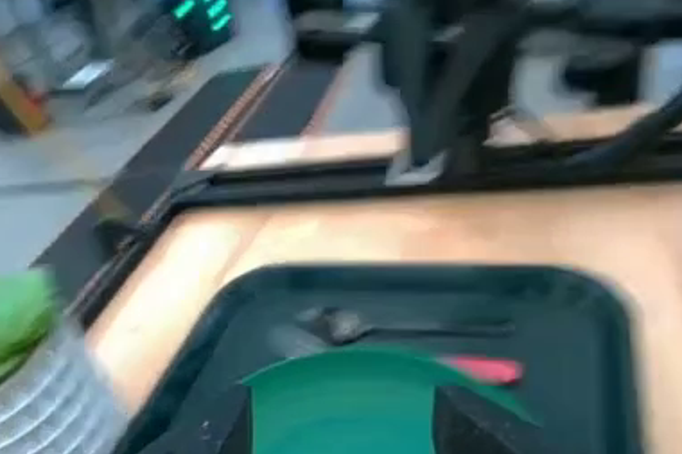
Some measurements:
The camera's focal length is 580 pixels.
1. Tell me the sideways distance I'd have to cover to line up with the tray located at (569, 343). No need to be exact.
20 cm to the right
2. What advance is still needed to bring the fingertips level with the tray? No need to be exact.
about 31 cm
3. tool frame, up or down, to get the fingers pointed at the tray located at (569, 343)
down
